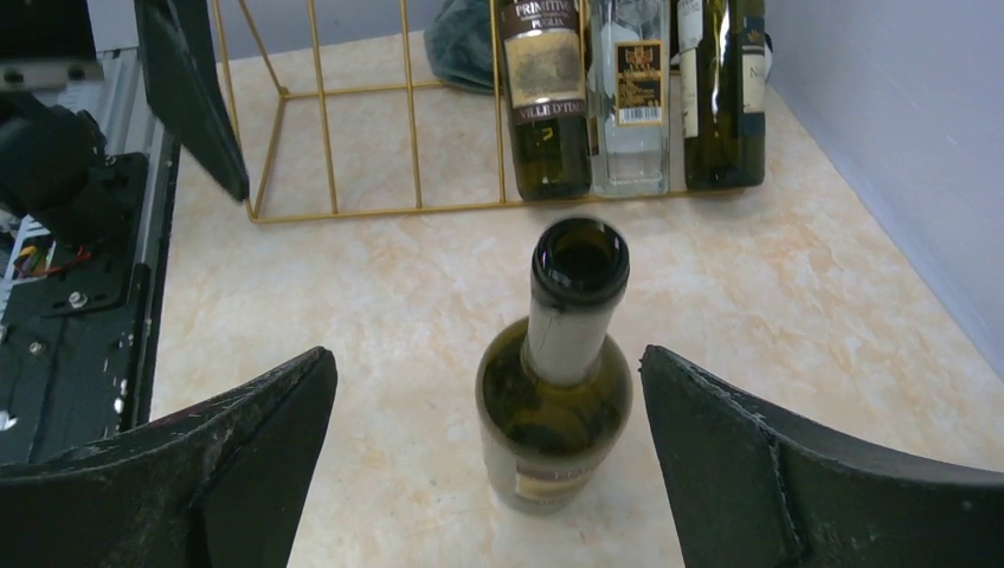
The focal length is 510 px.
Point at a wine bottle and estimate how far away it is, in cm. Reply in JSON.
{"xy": [552, 372], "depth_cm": 19.4}
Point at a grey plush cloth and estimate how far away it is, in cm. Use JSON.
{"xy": [458, 34], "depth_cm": 57.7}
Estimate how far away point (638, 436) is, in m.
0.408
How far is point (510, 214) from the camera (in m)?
0.524
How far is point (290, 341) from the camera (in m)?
0.454
